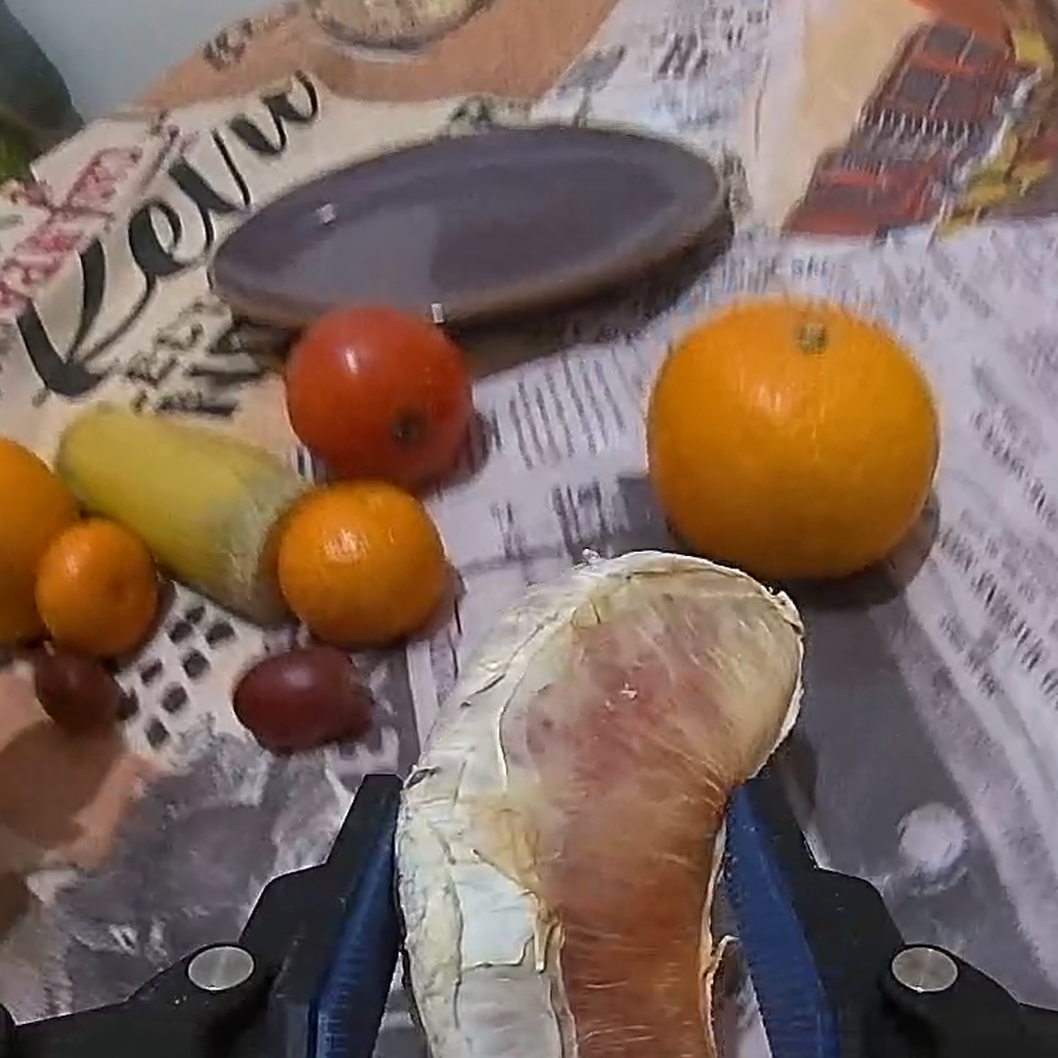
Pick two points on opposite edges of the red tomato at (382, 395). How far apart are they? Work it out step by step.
True span ~ 4.9 cm
Opposite edges: (285, 381), (472, 409)
Span in pixels = sqrt((472 - 285)**2 + (409 - 381)**2) = 189 px
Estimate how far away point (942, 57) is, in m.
0.358
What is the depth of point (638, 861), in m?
0.108
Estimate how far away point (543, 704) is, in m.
0.113
